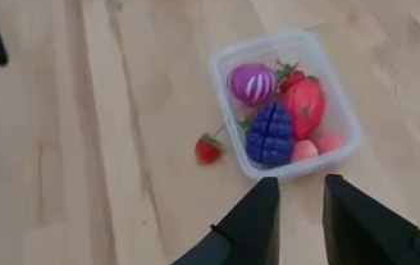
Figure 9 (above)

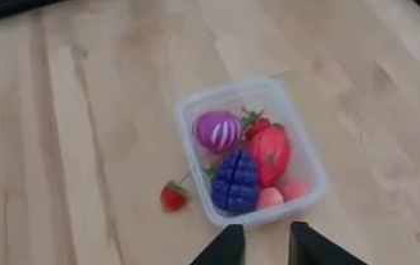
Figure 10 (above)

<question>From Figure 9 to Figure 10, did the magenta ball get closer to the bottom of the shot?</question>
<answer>yes</answer>
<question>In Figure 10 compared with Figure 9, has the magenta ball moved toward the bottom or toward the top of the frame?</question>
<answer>toward the bottom</answer>
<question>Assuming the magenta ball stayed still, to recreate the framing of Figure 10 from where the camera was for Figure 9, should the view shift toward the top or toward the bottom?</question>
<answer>toward the top</answer>
